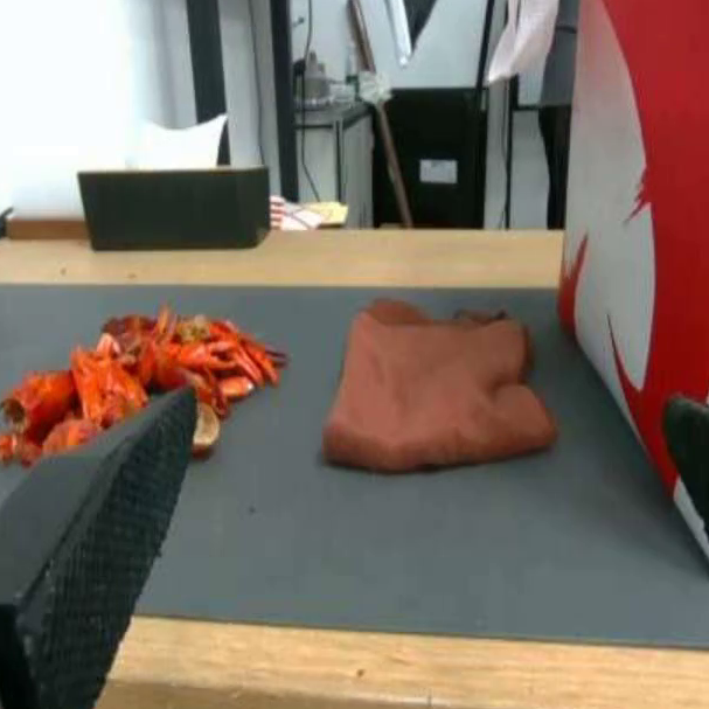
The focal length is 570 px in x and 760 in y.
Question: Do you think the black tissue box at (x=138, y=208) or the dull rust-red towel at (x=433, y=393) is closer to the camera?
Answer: the dull rust-red towel

